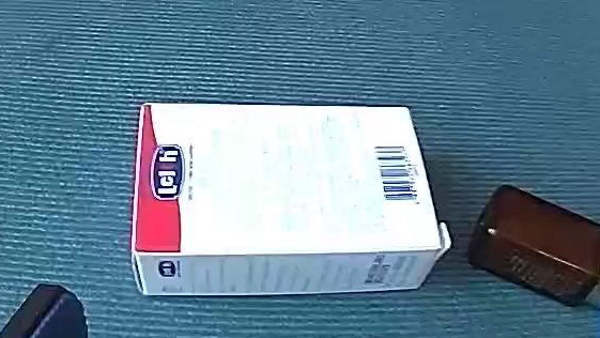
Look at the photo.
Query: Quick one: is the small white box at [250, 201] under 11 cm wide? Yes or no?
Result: yes
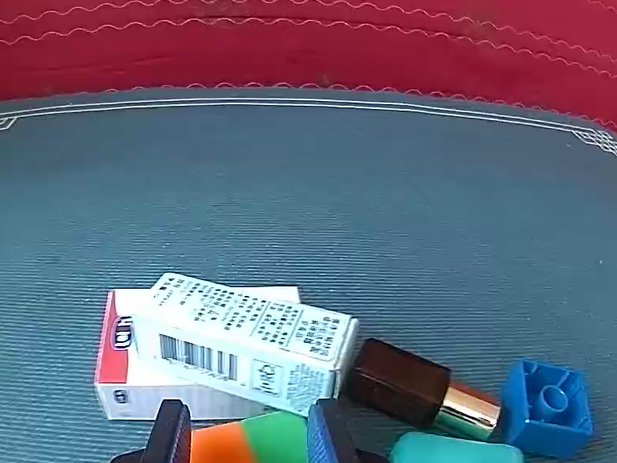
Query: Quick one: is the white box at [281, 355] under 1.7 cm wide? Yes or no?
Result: no
